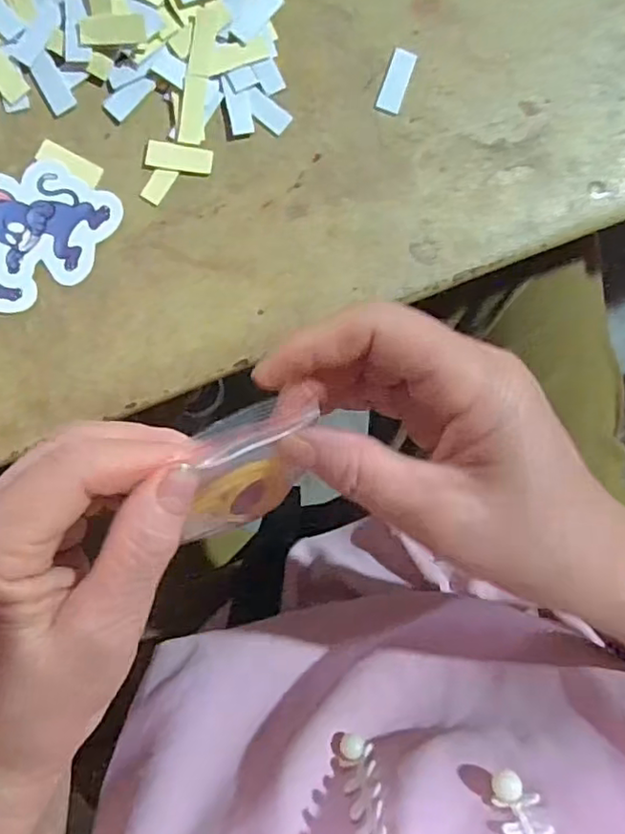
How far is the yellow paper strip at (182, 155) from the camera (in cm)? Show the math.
Endpoints: (145, 153), (213, 162)
True size ≈ 3.0 cm
Size in pixels = √((213 - 145)² + (162 - 153)²) = 69 px
Focal length ≈ 610 px
Depth = focal length · true size / size in pixels = 610 · 3.0 / 69 = 26.5 cm
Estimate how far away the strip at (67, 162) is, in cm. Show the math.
Endpoints: (38, 148), (101, 178)
True size ≈ 3.0 cm
Size in pixels = √((101 - 38)² + (178 - 148)²) = 70 px
Depth = focal length · true size / size in pixels = 610 · 3.0 / 70 = 26.1 cm
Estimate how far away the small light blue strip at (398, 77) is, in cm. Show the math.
Endpoints: (406, 50), (385, 113)
True size ≈ 3.0 cm
Size in pixels = √((406 - 385)² + (113 - 50)²) = 66 px
Depth = focal length · true size / size in pixels = 610 · 3.0 / 66 = 27.7 cm
